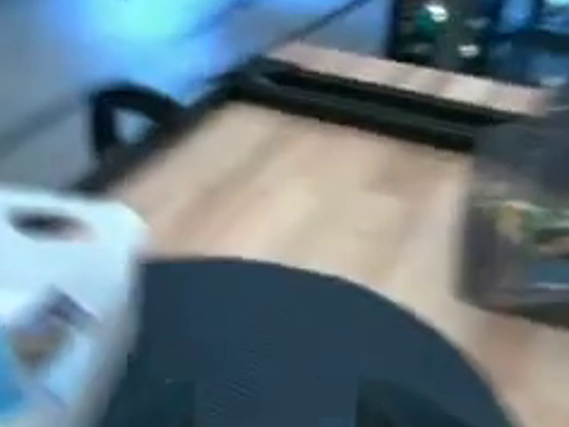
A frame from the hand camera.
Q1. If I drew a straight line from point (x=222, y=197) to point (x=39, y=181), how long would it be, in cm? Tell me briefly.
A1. Looks like 184.3 centimeters.

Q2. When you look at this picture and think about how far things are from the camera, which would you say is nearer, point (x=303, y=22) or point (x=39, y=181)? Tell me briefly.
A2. Point (x=39, y=181) is nearer the lens.

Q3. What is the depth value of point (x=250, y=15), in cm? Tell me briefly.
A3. Looks like 362.2 centimeters.

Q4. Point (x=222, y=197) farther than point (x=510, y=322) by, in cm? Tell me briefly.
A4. Something like 12.2 centimeters.

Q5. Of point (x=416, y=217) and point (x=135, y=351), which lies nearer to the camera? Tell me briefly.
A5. The nearer one is point (x=135, y=351).

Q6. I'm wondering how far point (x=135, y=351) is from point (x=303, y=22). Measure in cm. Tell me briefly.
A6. Best guess: 316.0 centimeters.

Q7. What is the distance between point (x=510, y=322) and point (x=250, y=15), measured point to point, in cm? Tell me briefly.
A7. roughly 323.7 centimeters

